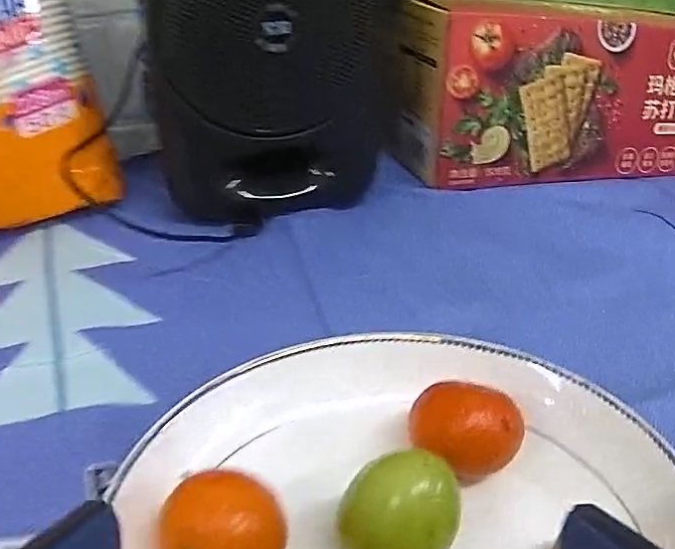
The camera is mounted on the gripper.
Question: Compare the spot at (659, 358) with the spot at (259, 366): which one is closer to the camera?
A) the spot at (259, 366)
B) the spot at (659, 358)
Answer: A

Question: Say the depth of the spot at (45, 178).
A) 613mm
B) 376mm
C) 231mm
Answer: B

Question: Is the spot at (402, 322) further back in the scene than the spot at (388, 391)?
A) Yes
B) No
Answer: A

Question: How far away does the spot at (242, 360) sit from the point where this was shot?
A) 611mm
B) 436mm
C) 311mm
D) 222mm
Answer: C

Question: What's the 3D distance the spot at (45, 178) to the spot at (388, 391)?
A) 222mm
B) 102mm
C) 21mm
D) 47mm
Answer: A

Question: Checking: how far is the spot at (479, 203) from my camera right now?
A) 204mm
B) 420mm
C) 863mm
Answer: B

